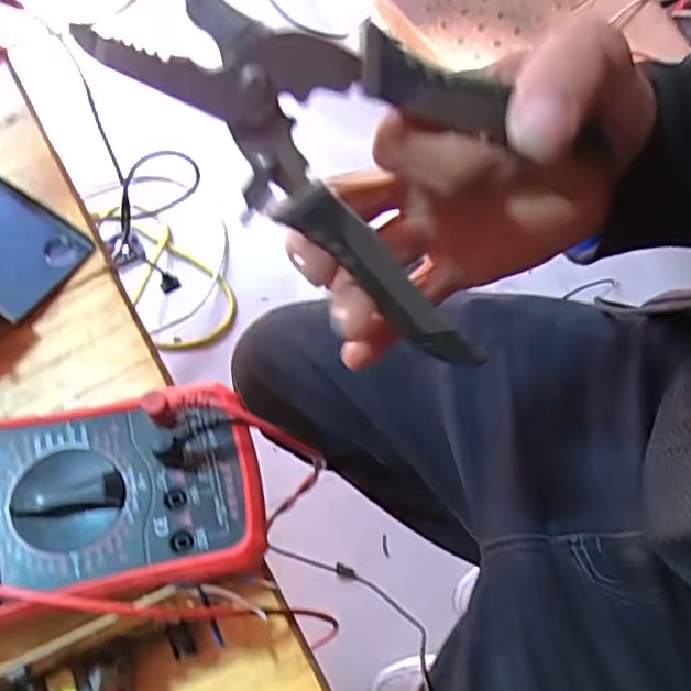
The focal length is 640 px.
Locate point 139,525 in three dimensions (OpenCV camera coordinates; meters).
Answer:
(-0.086, 0.076, 0.264)

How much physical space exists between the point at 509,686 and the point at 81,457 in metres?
0.26

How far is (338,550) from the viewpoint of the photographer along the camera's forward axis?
2.643 feet

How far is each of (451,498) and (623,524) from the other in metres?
0.12

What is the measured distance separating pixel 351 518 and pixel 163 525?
56.9cm

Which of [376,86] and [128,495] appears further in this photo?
[128,495]

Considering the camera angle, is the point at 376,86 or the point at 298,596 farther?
the point at 298,596

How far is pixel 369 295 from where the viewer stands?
9.35 inches

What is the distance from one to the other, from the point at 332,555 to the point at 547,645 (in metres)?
0.49

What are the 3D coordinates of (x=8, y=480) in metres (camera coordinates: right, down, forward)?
(-0.141, 0.058, 0.270)

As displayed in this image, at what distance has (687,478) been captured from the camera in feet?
1.08

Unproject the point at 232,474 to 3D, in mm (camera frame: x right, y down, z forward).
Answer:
(-49, 57, 277)

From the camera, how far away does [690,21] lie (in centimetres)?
87.2

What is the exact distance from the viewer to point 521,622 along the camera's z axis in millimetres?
352

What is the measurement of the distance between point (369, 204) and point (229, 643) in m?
0.20

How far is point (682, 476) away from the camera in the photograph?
0.33m

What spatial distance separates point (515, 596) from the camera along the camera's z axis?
1.199 feet

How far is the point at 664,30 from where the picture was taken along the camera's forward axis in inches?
37.32

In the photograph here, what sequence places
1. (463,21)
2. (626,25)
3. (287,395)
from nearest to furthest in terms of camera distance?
(287,395)
(626,25)
(463,21)

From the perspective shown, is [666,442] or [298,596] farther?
[298,596]

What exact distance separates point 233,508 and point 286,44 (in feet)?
0.57

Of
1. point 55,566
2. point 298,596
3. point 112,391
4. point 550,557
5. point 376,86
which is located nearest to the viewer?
point 376,86

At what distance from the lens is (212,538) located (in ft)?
0.86
